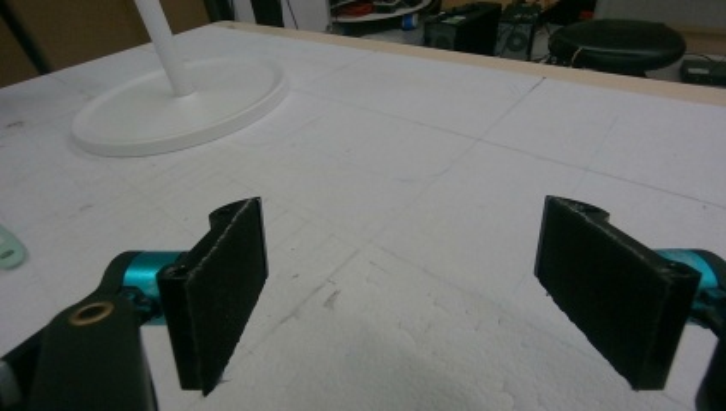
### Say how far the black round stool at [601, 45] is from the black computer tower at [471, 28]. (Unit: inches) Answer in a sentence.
The distance is about 28.4 inches.

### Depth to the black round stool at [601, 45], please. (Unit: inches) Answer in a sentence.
The black round stool at [601, 45] sits about 36.2 inches away.

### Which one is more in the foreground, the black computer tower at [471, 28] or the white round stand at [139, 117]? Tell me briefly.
The white round stand.

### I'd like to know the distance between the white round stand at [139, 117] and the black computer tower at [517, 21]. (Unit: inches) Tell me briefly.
roughly 61.6 inches

